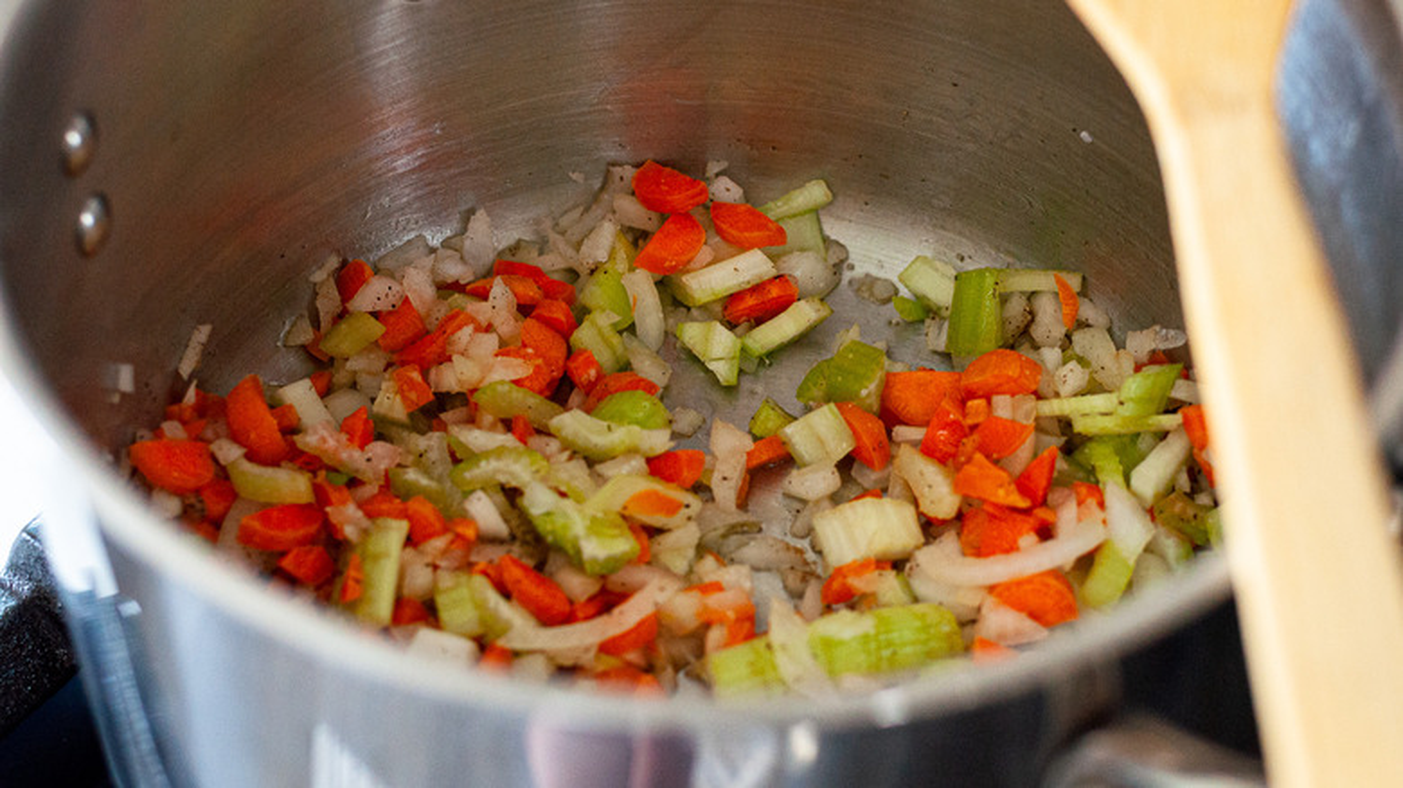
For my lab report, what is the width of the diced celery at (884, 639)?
0.011 m
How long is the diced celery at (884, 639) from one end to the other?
0.026 m
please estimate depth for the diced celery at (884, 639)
0.340 m
